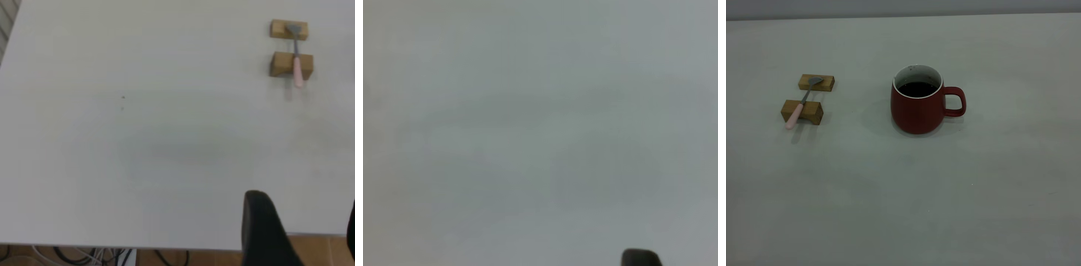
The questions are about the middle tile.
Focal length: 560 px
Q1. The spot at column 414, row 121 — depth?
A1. ~549 millimeters

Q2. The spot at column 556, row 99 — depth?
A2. ~561 millimeters

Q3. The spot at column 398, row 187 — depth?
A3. ~515 millimeters

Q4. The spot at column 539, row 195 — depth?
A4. ~511 millimeters

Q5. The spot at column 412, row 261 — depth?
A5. ~482 millimeters

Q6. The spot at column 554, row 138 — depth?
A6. ~539 millimeters

